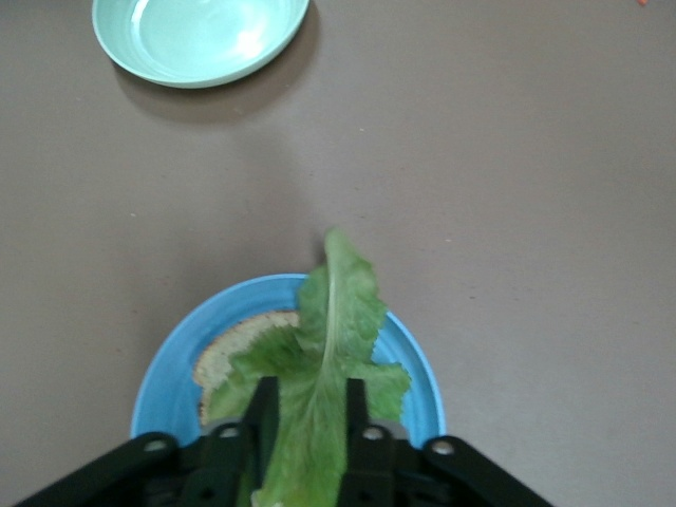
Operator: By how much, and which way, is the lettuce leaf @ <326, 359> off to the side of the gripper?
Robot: 3mm to the right
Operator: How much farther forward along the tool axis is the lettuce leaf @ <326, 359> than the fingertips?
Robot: ~88mm
